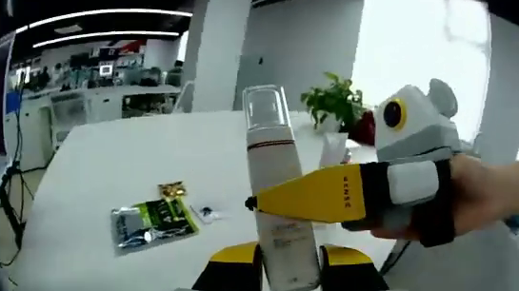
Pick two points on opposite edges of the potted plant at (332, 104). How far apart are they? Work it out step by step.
True span ≈ 29.6 cm
Edge pixels: (317, 87), (352, 126)
Span in pixels = √((352 − 317)² + (126 − 87)²) = 52 px
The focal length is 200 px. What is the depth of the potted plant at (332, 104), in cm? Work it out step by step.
Distance = focal length × true span ÷ span in pixels = 200 × 29.6 ÷ 52 = 113.8 cm
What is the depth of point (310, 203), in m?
0.085
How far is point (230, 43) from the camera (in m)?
2.704
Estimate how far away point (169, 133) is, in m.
0.725
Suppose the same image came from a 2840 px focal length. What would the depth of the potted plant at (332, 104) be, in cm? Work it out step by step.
Distance = focal length × true span ÷ span in pixels = 2840 × 29.6 ÷ 52 = 1616.6 cm
